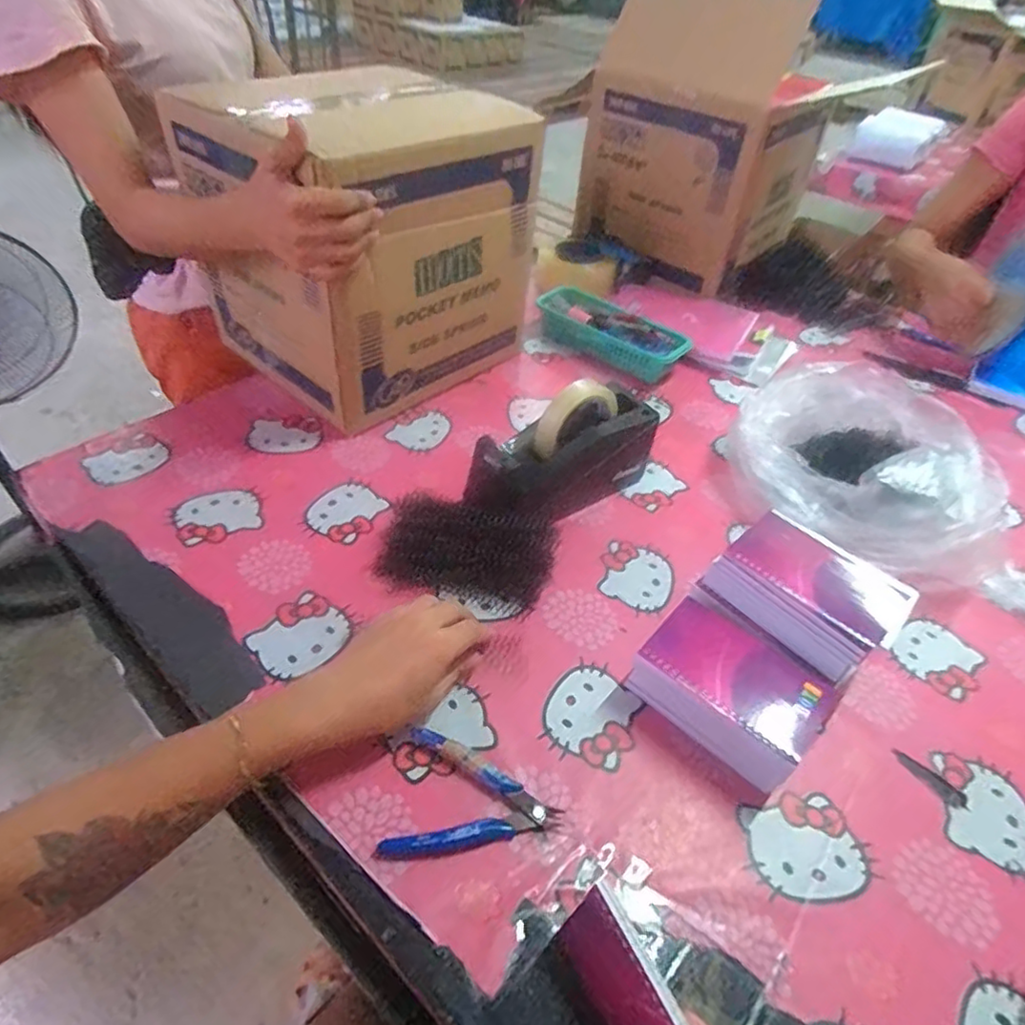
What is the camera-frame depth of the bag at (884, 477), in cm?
65.1
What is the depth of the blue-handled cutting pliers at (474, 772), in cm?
43.9
